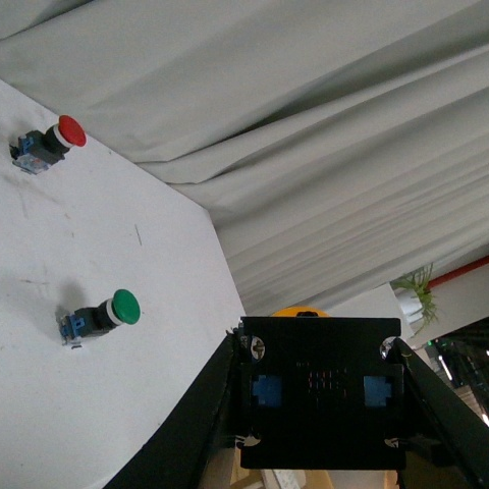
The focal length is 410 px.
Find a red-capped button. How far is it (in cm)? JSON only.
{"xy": [71, 129], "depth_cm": 45.1}
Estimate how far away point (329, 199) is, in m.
1.095
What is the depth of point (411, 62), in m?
0.696
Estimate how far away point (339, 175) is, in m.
1.036
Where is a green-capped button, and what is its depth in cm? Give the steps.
Position in the image: (125, 306)
Opposite edges: (126, 289), (126, 322)
Span in the image = 322 - 289 = 33 px
Actual span: about 3.4 cm
Depth = focal length * actual span / span in the image = 410 * 3.4 / 33 = 42.2 cm
